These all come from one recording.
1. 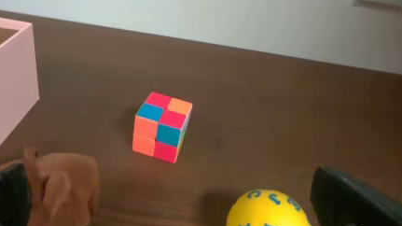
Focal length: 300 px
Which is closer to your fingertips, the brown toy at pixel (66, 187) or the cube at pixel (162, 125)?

The brown toy.

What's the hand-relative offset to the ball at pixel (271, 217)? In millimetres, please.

Right by 68 mm, down by 113 mm, forward by 79 mm.

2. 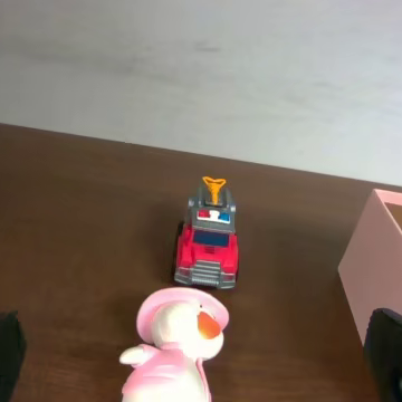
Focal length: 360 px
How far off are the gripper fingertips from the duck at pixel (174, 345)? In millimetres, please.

About 149 mm.

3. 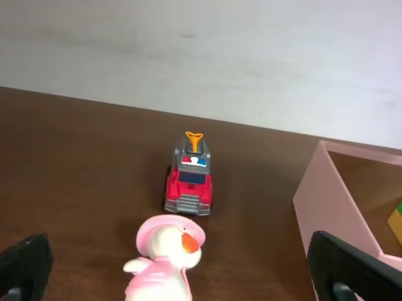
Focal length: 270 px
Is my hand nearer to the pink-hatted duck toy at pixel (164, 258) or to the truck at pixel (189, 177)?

The pink-hatted duck toy.

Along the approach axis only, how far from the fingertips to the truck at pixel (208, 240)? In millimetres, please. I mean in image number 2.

About 203 mm.

